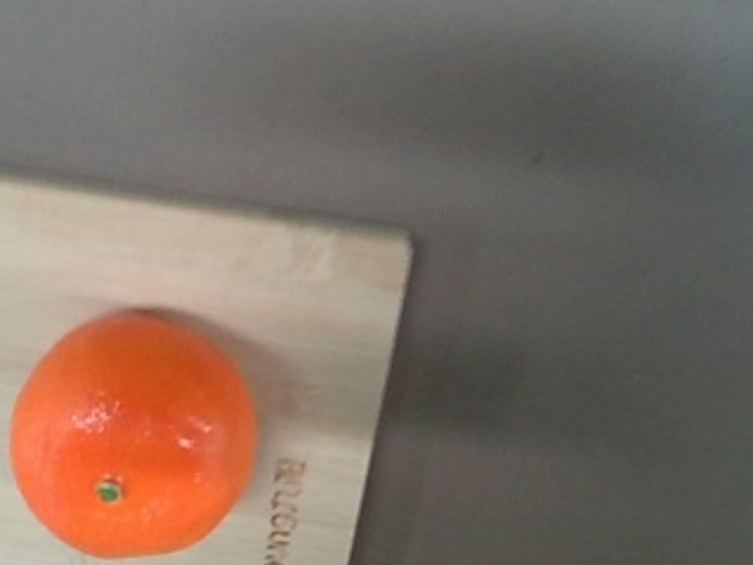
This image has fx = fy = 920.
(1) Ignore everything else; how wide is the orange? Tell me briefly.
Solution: A grasp on the orange requires a jaw opening of about 0.074m.
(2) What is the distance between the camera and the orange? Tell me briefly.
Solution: The orange has a depth from the camera of 0.262m.
